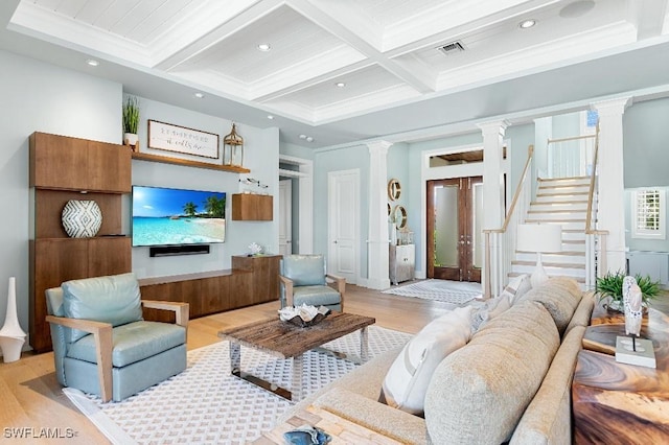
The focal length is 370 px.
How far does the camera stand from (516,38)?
12.1ft

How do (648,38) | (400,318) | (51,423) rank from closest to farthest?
(51,423) → (648,38) → (400,318)

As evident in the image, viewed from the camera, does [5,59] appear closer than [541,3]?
No

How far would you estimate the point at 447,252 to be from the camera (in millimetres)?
8031

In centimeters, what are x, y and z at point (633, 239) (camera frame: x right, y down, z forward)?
(544, 31, 678)

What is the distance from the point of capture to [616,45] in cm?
348

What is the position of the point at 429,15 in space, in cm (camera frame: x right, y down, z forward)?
(84, -184, 330)

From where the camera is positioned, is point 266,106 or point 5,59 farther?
point 266,106

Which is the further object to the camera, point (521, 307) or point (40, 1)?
point (40, 1)

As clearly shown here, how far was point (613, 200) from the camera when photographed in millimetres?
4504

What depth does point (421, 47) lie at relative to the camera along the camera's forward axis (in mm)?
3494

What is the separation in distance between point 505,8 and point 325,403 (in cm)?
309

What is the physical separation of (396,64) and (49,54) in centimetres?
337

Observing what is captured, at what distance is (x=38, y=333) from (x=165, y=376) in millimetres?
1590

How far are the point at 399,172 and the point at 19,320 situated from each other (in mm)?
6688

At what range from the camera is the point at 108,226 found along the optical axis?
4.21m

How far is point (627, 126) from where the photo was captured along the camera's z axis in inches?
241

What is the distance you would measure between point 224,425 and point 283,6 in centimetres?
311

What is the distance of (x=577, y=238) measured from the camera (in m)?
5.93

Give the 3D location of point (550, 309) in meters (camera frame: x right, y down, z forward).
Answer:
(1.08, 0.44, 1.87)

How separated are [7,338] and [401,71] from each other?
453 cm

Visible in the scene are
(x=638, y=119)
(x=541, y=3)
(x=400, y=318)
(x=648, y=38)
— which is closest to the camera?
(x=541, y=3)

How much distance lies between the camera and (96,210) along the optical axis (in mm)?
3922
